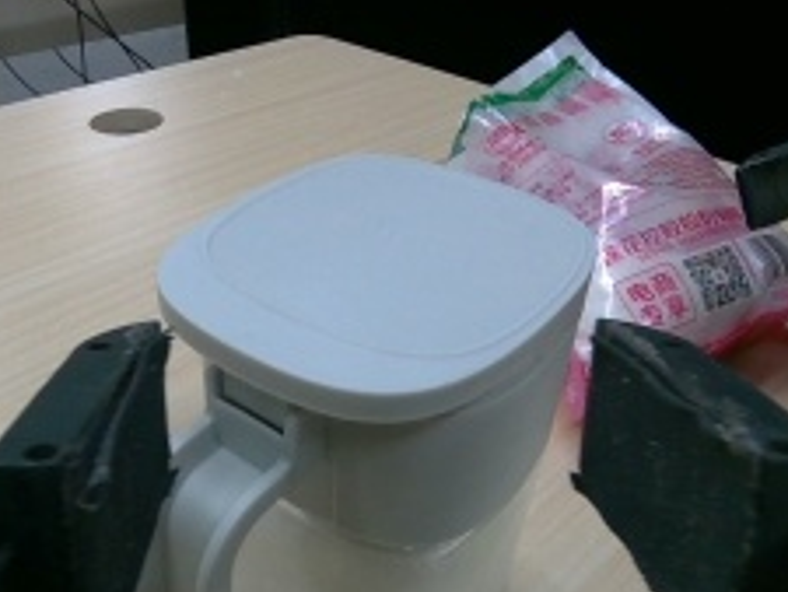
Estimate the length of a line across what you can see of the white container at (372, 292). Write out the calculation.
Physical size ~ 7.1 cm
Opposite edges: (187, 439), (533, 462)
Size in pixels = sqrt((533 - 187)**2 + (462 - 439)**2) = 347 px
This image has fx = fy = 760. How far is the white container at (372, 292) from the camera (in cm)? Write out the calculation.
Distance = focal length * physical size / size in pixels = 760 * 7.1 / 347 = 15.6 cm
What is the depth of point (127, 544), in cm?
8.5
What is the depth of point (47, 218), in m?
0.39
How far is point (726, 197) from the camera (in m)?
0.30
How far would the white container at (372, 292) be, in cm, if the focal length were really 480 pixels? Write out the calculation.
Distance = focal length * physical size / size in pixels = 480 * 7.1 / 347 = 9.8 cm
